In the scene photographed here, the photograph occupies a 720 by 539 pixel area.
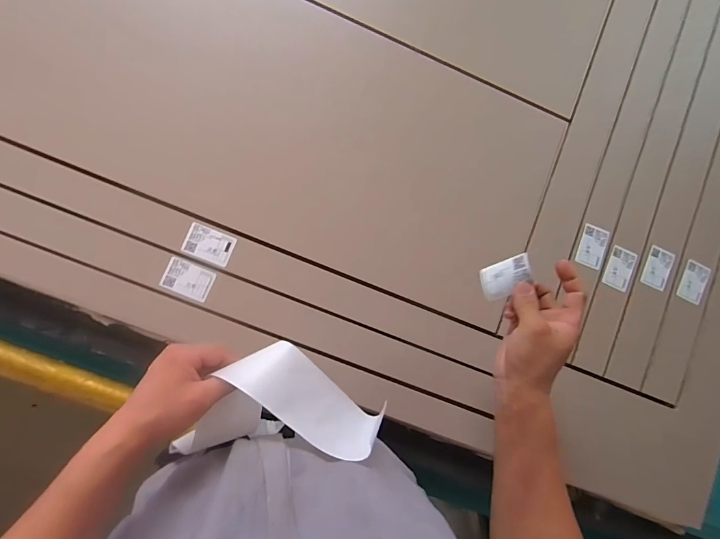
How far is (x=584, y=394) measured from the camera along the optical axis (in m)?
0.68

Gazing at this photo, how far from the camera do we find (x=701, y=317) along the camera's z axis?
576mm

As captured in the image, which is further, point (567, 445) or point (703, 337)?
point (567, 445)

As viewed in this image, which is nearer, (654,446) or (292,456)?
(292,456)

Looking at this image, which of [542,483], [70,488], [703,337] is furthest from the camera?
[703,337]

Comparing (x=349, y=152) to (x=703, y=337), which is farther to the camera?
(x=349, y=152)

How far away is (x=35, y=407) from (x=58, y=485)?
4.218 feet

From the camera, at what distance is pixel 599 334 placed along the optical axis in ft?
1.81

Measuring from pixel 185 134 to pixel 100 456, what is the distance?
0.67 m

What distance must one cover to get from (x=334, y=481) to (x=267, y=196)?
2.167 ft

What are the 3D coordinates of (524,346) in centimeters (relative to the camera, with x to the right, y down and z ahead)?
(16.3, 7.6, 37.8)

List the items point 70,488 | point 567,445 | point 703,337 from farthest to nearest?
point 567,445 > point 703,337 > point 70,488

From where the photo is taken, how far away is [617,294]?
0.56 m

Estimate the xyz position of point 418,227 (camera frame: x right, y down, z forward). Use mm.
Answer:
(121, -87, 785)

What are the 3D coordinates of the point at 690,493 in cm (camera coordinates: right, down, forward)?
(47.7, 32.3, 54.6)

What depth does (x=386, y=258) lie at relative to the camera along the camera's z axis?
815mm

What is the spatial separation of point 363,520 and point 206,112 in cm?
79.5

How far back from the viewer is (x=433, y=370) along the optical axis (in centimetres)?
53.9

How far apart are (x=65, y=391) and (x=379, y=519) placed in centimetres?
44.3

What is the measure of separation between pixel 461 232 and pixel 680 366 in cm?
39.2

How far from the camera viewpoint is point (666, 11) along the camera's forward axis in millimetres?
586

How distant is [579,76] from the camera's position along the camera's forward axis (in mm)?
578

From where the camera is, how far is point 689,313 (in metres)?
0.57
